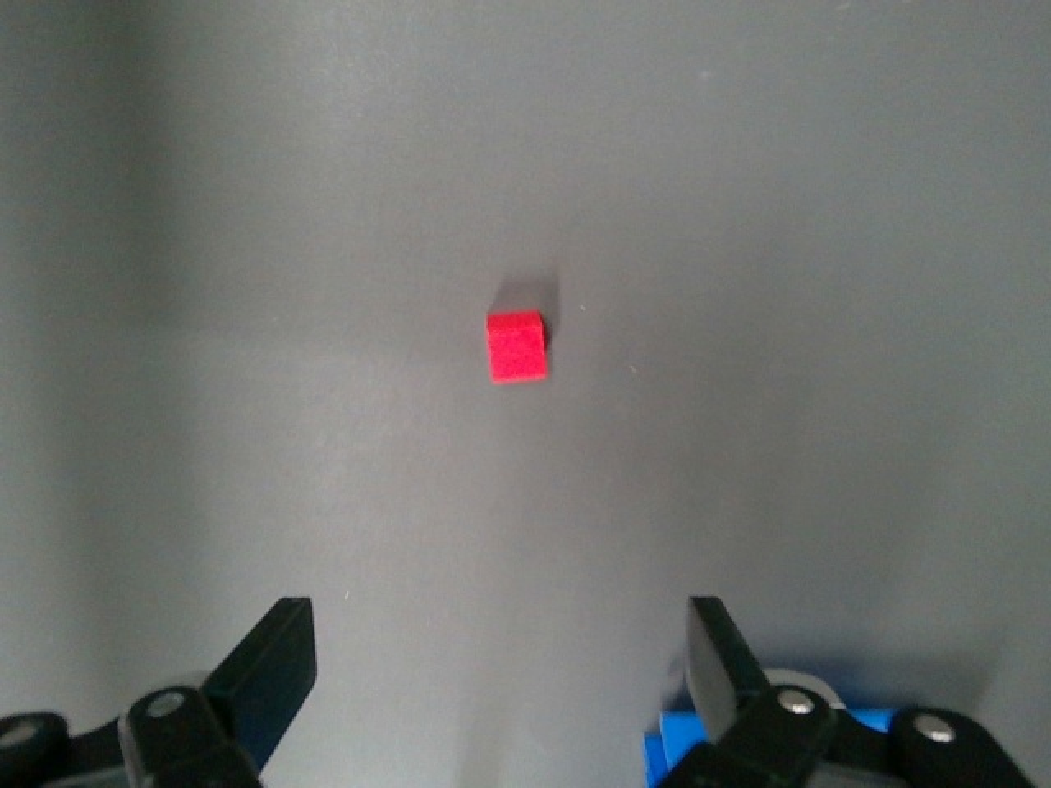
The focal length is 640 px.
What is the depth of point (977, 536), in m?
0.534
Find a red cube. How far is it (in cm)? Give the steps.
Pixel: (516, 353)
Edge pixels: (513, 312), (519, 381)
Apparent size = √((519 - 513)² + (381 - 312)²) = 69 px
Actual size ≈ 4.6 cm
Distance from the camera = focal length · actual size / apparent size = 640 · 4.6 / 69 = 42.7 cm
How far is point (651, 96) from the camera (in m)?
0.381
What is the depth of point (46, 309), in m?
0.407
